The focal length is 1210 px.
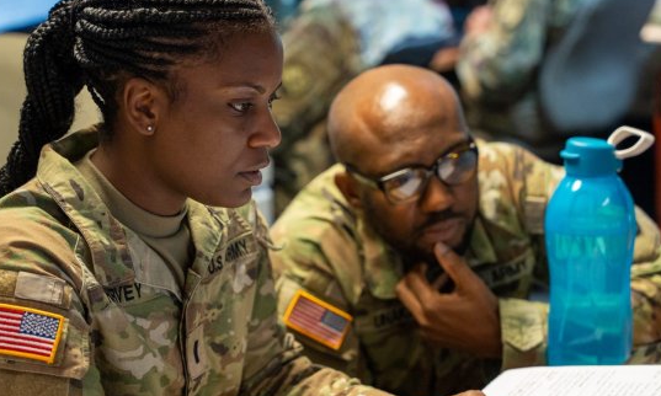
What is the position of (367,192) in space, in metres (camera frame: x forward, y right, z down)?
(1.79, 0.05, -0.01)

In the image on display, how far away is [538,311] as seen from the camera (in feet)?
5.73

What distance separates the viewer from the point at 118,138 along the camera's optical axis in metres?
1.31

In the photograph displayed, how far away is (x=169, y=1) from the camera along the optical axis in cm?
124

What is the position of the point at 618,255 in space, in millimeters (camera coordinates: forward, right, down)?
(1696, 407, 81)

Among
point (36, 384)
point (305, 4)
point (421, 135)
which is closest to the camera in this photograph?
point (36, 384)

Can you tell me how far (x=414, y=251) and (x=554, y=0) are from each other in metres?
2.29

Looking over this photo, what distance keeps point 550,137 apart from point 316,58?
952 millimetres

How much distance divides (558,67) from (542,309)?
2300 mm

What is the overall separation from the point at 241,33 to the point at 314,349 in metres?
0.61

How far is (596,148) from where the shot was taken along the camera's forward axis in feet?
5.40

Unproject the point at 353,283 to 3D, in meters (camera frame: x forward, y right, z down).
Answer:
(1.80, 0.03, 0.13)

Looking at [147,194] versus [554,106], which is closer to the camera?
[147,194]

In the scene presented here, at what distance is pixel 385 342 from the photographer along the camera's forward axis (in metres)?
1.85

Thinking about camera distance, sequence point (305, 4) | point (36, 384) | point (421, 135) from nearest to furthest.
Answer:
point (36, 384), point (421, 135), point (305, 4)

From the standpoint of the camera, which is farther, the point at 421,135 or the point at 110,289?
the point at 421,135

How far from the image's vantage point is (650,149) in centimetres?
423

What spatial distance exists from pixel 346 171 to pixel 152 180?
22.0 inches

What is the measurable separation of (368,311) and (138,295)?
601mm

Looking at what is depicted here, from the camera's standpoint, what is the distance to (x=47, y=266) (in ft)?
3.83

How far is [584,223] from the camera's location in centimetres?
170

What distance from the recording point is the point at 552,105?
395 cm
